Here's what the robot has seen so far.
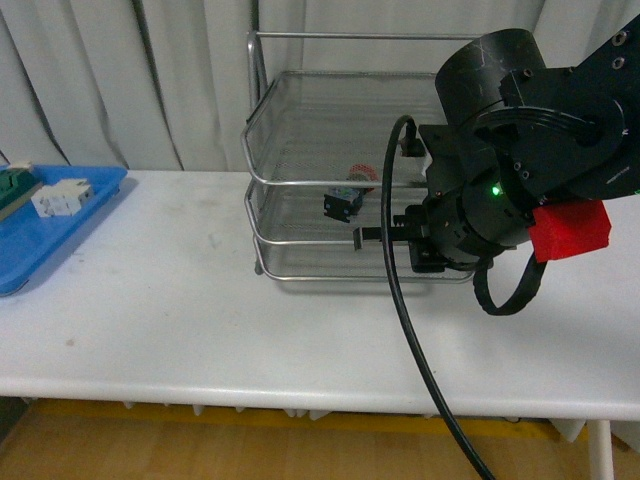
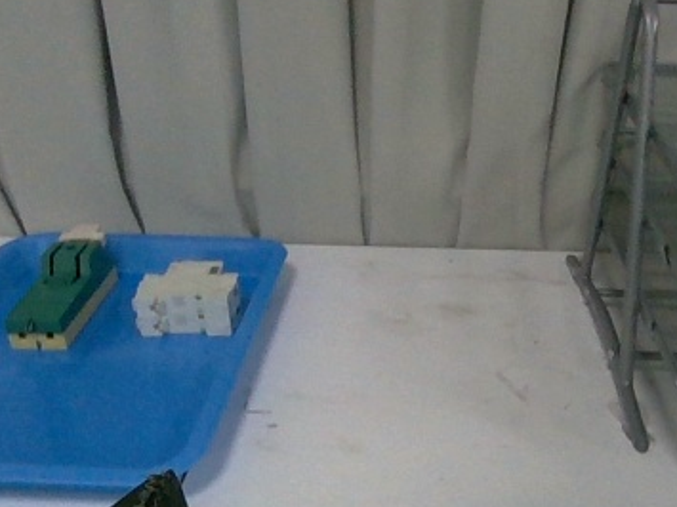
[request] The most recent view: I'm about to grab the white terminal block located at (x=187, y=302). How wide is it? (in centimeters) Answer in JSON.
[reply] {"answer_cm": 8.4}
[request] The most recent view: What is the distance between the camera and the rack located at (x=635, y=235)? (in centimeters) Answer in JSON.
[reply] {"answer_cm": 50.1}
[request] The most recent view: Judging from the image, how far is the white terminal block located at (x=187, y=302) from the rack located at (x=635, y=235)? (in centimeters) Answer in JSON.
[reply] {"answer_cm": 34.5}
